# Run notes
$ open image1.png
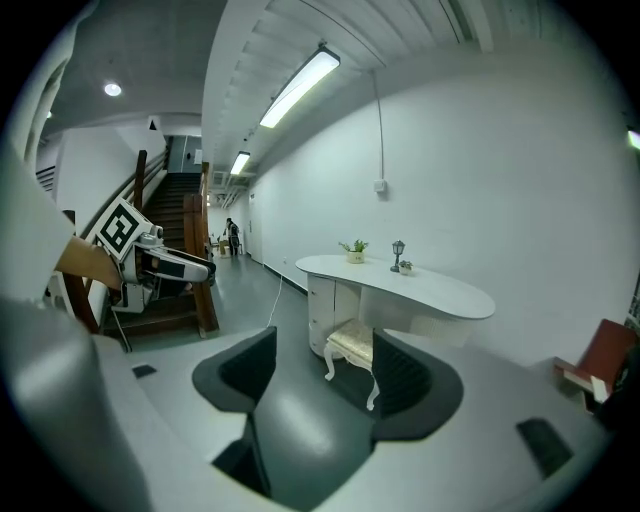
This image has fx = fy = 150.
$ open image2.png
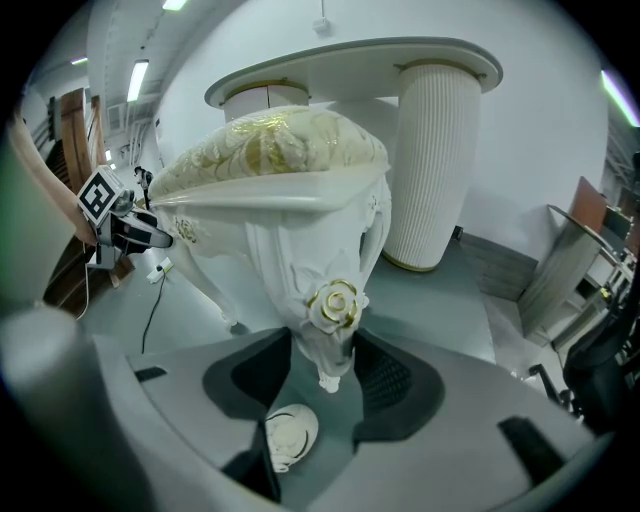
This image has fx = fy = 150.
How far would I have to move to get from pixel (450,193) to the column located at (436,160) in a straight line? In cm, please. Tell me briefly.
Best guess: 11 centimeters.
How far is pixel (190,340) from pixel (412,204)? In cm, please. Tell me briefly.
Roughly 86 centimeters.
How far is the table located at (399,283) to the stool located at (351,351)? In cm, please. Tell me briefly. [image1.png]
Straight line: 43 centimeters.
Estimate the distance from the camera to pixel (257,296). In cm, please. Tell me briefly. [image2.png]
Maybe 51 centimeters.
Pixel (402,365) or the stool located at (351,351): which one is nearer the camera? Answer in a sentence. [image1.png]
That would be pixel (402,365).
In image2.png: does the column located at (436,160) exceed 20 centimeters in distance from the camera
Yes.
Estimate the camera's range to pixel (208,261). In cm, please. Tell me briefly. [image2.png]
Close to 67 centimeters.
